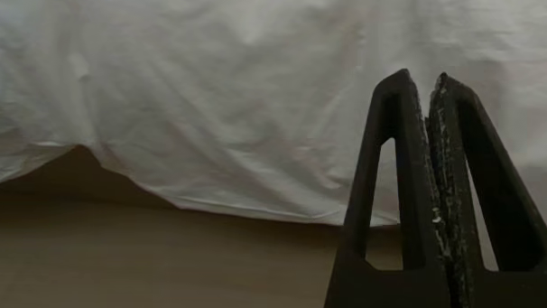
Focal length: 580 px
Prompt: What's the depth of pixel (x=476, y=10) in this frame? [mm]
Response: approx. 455 mm

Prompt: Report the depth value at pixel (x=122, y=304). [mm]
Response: approx. 960 mm

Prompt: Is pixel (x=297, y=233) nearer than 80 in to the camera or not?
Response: yes

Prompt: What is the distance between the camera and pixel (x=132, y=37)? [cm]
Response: approx. 60.8 cm

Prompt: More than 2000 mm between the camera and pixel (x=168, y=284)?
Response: no

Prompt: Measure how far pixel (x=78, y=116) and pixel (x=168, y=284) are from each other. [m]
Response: approx. 0.377 m

